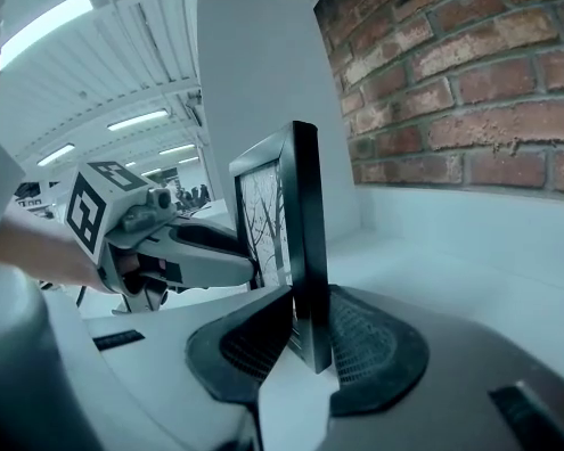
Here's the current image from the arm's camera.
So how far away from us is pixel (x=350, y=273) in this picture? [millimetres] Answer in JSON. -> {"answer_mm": 213}
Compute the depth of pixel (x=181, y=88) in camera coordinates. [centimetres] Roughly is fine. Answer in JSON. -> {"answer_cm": 246}
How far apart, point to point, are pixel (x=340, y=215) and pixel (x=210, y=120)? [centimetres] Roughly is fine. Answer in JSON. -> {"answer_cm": 27}
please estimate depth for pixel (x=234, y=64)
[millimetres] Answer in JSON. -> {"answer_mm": 194}
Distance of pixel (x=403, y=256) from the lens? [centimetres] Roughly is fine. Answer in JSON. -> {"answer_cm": 20}
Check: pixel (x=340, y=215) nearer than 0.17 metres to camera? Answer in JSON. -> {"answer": false}
